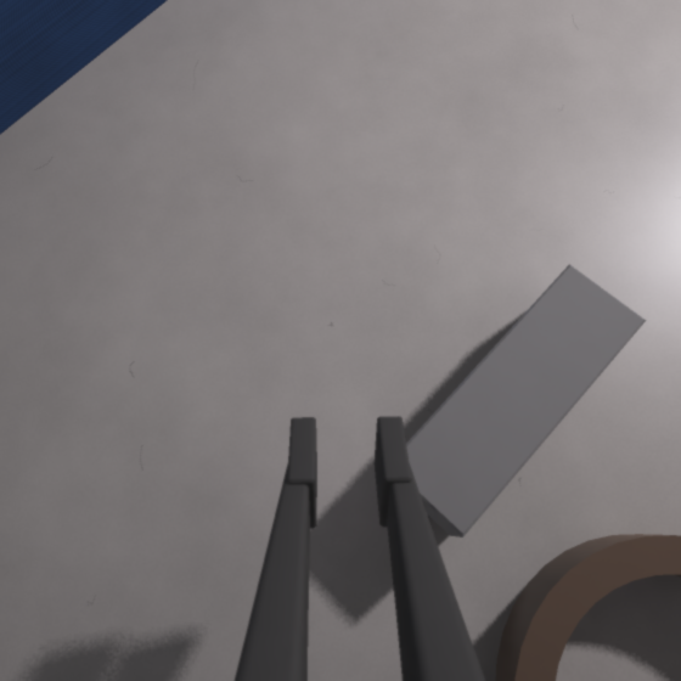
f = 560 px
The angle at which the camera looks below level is 71 deg.
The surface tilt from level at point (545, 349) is 0 deg.
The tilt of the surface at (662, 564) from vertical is 90 deg.
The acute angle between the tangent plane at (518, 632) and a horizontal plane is 90 deg.
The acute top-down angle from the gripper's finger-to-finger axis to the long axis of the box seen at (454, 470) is 45 deg.
